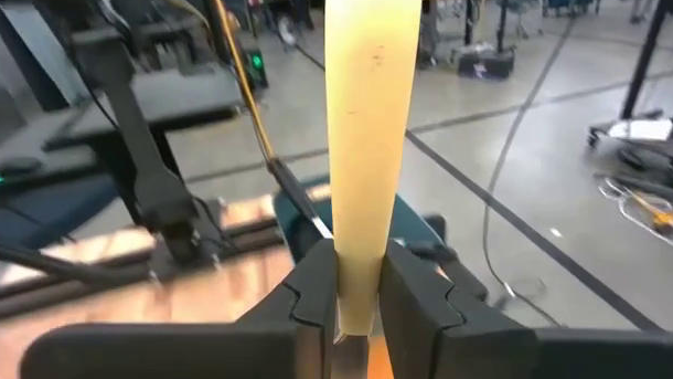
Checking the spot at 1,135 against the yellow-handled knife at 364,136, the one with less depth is the yellow-handled knife at 364,136.
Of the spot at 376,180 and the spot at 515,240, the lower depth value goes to the spot at 376,180.
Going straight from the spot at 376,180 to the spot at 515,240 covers 2.0 m.
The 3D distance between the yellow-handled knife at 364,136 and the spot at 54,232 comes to 1.6 m.
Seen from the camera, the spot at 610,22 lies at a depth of 5.5 m.
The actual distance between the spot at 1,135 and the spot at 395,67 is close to 2.5 m.
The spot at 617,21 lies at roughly 5.5 m from the camera.
